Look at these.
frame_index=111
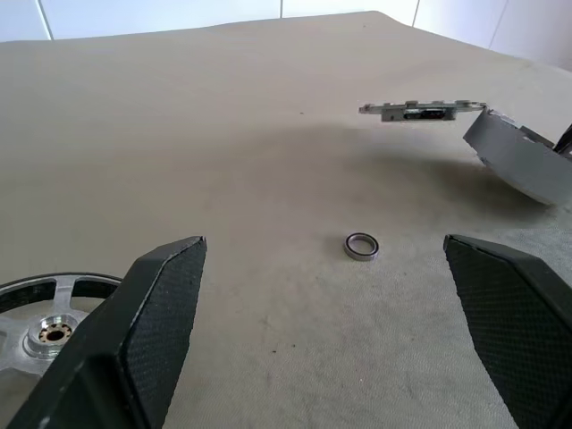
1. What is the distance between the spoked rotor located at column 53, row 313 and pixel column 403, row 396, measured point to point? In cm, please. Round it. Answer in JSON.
{"result_cm": 14}
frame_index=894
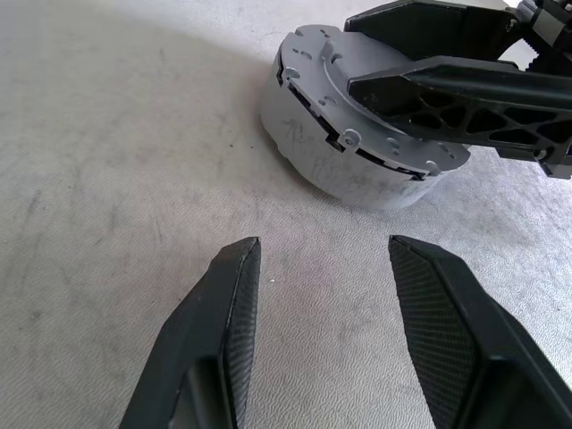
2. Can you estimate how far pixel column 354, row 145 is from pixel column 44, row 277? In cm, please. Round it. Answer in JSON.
{"result_cm": 10}
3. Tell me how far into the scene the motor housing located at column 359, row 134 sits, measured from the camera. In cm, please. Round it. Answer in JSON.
{"result_cm": 12}
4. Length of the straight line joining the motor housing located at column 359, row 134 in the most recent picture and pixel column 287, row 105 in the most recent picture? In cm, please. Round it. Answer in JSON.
{"result_cm": 3}
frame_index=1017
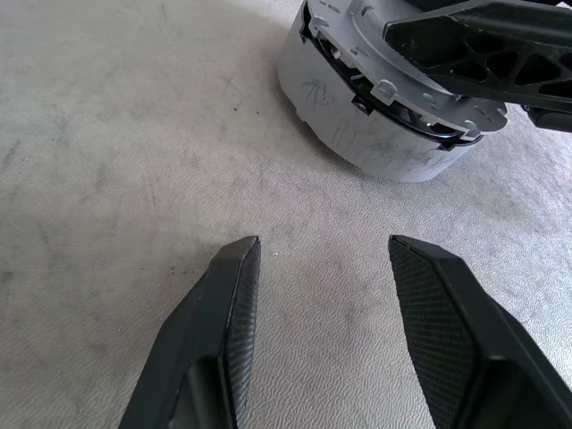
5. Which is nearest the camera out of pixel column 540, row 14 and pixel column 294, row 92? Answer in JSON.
{"result": "pixel column 540, row 14"}
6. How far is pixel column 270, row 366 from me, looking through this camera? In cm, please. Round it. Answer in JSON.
{"result_cm": 9}
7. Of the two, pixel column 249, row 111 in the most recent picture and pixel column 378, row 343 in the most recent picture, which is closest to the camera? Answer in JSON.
{"result": "pixel column 378, row 343 in the most recent picture"}
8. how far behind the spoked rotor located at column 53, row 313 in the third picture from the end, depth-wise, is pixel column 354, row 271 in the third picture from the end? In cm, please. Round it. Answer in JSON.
{"result_cm": 5}
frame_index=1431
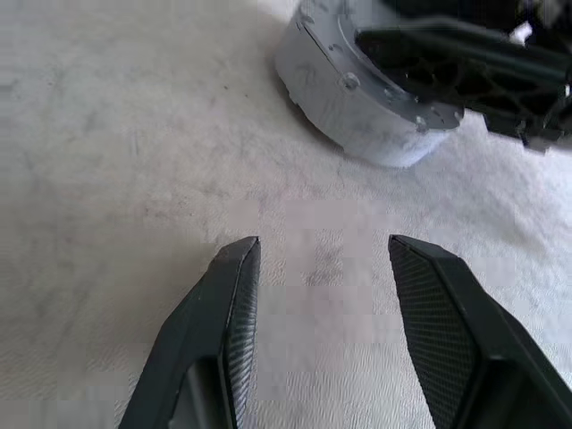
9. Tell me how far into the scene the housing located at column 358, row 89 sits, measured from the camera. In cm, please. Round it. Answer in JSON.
{"result_cm": 13}
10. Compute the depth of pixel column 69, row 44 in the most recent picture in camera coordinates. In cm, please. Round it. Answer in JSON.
{"result_cm": 12}
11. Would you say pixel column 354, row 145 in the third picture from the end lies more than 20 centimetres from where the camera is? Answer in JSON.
{"result": false}
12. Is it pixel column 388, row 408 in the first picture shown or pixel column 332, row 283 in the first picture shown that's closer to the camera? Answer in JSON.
{"result": "pixel column 388, row 408 in the first picture shown"}
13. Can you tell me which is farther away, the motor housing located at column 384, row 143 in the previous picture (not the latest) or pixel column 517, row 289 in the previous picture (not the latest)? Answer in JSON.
{"result": "pixel column 517, row 289 in the previous picture (not the latest)"}
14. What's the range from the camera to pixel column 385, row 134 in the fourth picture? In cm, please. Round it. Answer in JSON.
{"result_cm": 15}
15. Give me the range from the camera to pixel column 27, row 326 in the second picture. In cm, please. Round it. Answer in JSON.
{"result_cm": 9}
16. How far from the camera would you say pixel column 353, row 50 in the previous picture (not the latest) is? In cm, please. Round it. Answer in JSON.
{"result_cm": 12}
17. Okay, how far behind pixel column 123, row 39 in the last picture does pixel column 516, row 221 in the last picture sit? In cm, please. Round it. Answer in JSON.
{"result_cm": 8}
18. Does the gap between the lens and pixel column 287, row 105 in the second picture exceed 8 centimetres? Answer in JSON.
{"result": true}
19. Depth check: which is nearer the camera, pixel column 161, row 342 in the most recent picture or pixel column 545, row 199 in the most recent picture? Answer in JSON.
{"result": "pixel column 161, row 342 in the most recent picture"}
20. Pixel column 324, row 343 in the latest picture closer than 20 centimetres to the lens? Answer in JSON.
{"result": true}
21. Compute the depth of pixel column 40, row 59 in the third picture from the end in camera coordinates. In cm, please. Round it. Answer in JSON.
{"result_cm": 13}
